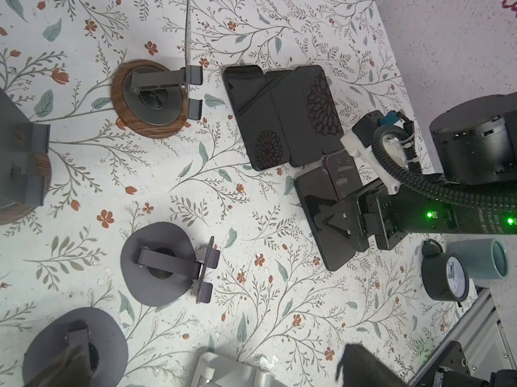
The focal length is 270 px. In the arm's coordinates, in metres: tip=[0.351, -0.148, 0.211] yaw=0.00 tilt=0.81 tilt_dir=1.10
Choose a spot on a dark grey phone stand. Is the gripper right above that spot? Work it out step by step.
Dark grey phone stand: at (163, 268)
Where the gripper would land: (128, 305)
Error right in the image ≈ 0.030 m
Error up in the image ≈ 0.035 m
Image right, in the arm's axes = (cos(yaw), sin(yaw)) = (cos(0.00), sin(0.00)) = (1.000, 0.000)
Image up, in the arm's axes = (-sin(yaw), cos(yaw)) = (0.000, 1.000)
Move = error right × image right + error up × image up = 0.030 × (1.000, 0.000) + 0.035 × (0.000, 1.000) = (0.030, 0.035) m
New position = tip + move = (0.351, -0.148) + (0.030, 0.035) = (0.381, -0.113) m
Distance to move = √(0.030² + 0.035²) = 0.046 m
Lined up (within 0.02 m)? 0.046 ≥ 0.02, so no
